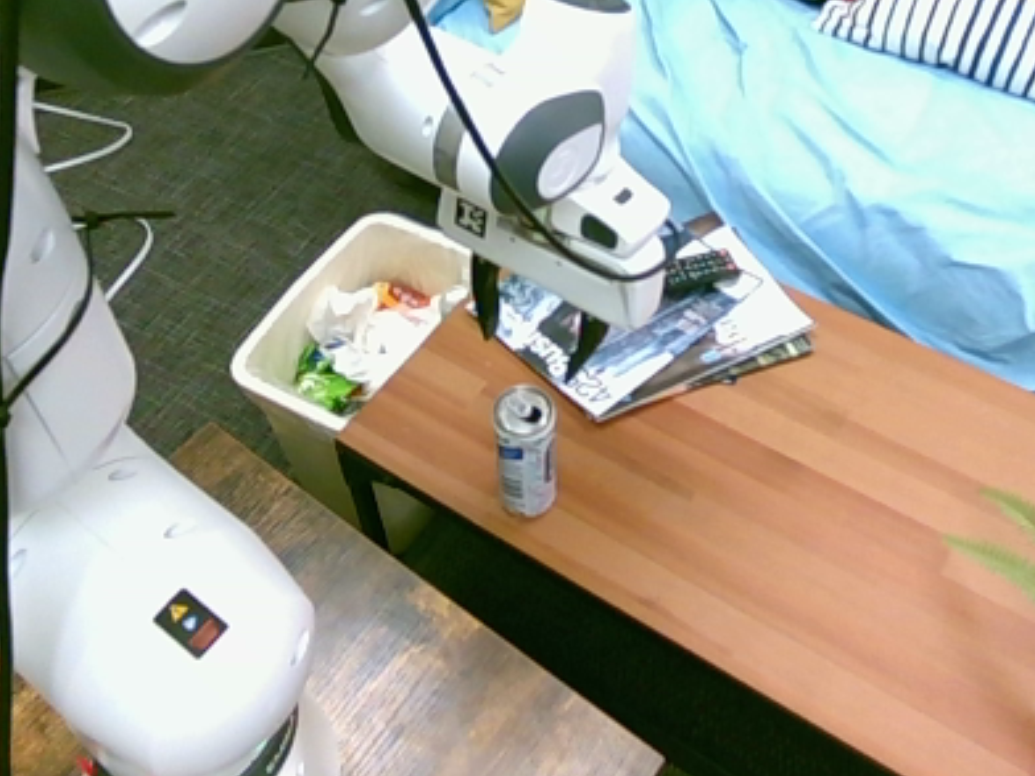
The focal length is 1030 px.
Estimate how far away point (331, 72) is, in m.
0.653
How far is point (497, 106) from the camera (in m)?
0.648
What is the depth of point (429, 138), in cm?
66.9
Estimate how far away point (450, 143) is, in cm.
66.0
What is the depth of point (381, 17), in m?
0.464
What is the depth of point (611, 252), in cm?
77.4
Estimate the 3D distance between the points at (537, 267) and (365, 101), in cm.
22.4
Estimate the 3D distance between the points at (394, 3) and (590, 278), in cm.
38.9
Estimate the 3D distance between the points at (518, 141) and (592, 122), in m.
0.062
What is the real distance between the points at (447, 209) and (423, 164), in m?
0.185
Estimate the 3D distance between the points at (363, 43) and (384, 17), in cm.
2.3
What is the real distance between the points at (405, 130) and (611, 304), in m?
0.232
